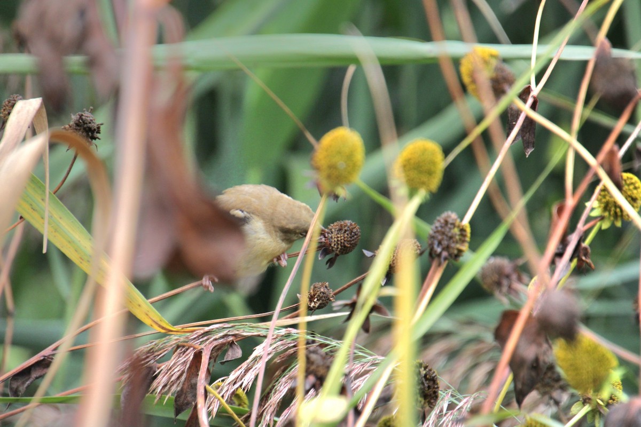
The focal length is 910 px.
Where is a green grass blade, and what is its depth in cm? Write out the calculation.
Position in the image: (81, 247)
Endpoints: (25, 191), (180, 331)
Span in the image = sqrt((180 - 25)^2 + (331 - 191)^2) = 209 px
Actual span ≈ 7.0 cm
Distance from the camera = focal length * actual span / span in the image = 910 * 7.0 / 209 = 30.5 cm
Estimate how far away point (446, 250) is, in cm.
29.1
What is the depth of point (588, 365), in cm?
26.3
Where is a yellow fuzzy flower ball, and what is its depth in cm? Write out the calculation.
Position in the image: (338, 158)
Endpoints: (326, 191), (350, 128)
Span in the image = sqrt((350 - 326)^2 + (191 - 128)^2) = 67 px
Actual span ≈ 1.9 cm
Distance from the camera = focal length * actual span / span in the image = 910 * 1.9 / 67 = 25.8 cm
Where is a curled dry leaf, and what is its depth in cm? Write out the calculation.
Position in the image: (181, 200)
Endpoints: (156, 81), (196, 275)
Span in the image = sqrt((196 - 156)^2 + (275 - 81)^2) = 198 px
Actual span ≈ 4.7 cm
Distance from the camera = focal length * actual span / span in the image = 910 * 4.7 / 198 = 21.6 cm
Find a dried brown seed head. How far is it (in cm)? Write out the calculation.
Position in the image: (448, 237)
Endpoints: (442, 262), (454, 212)
Span in the image = sqrt((454 - 442)^2 + (262 - 212)^2) = 51 px
Actual span ≈ 1.6 cm
Distance from the camera = focal length * actual span / span in the image = 910 * 1.6 / 51 = 28.5 cm
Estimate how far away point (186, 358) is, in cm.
31.9
